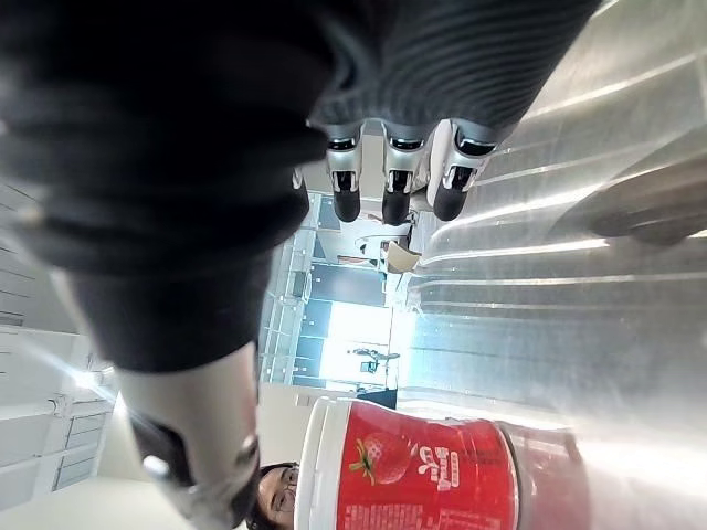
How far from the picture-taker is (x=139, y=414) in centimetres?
6.6

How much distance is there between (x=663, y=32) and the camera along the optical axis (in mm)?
91

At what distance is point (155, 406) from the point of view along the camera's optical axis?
2.53 inches

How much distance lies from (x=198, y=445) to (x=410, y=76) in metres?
0.090

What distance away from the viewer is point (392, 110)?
0.084 meters

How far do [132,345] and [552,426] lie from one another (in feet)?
0.473

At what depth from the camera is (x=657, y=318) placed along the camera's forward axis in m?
0.087

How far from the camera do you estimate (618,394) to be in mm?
98

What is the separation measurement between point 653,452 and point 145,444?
123 millimetres

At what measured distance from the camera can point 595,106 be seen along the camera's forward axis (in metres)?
0.120

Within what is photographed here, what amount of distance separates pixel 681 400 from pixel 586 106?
0.105 metres

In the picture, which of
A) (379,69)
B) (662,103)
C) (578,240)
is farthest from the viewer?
(578,240)

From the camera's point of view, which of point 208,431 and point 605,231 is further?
point 605,231

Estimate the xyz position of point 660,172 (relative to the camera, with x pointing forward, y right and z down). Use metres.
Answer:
(0.091, 0.086, -0.029)

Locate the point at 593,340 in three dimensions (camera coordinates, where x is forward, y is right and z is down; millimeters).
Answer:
(110, 82, 20)

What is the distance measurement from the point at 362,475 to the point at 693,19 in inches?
6.52

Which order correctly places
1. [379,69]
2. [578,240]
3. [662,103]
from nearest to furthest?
[379,69]
[662,103]
[578,240]

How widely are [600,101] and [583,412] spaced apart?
109 mm

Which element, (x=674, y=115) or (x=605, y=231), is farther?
(x=605, y=231)

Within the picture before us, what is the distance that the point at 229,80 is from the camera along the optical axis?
45 millimetres

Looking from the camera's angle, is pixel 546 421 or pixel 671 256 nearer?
pixel 671 256

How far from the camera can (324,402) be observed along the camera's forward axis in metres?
0.141

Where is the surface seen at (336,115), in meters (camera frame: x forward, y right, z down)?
(0.092, -0.002, -0.045)
